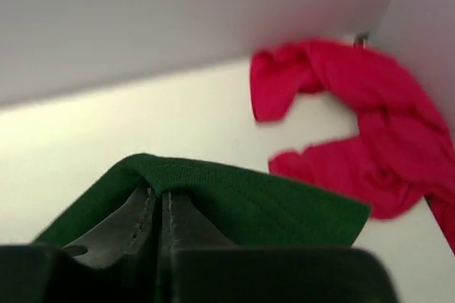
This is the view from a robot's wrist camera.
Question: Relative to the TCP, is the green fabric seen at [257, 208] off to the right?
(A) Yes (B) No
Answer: A

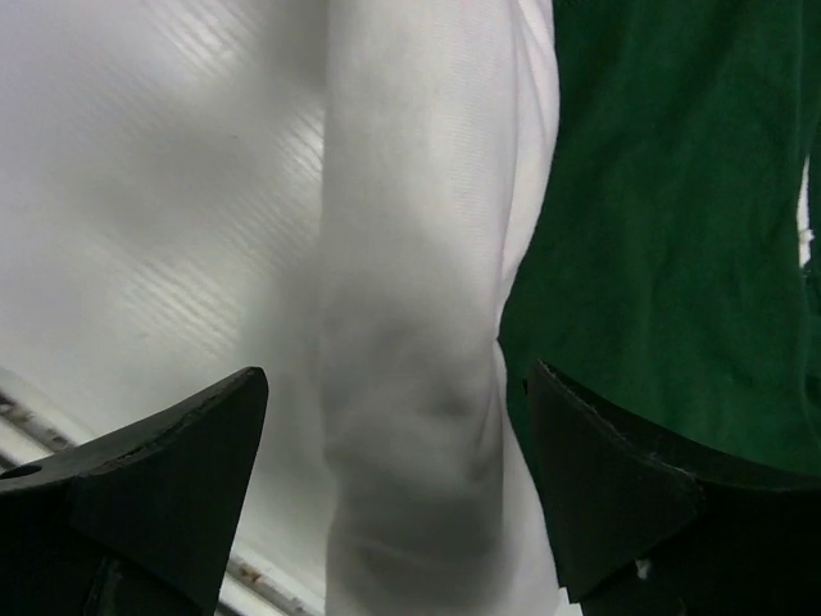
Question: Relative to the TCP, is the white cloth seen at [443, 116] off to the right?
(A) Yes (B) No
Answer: A

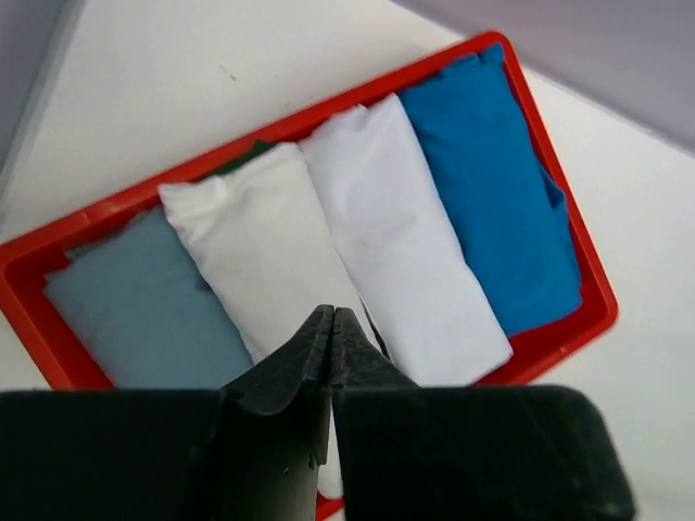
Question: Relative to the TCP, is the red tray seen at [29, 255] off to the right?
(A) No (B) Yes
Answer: A

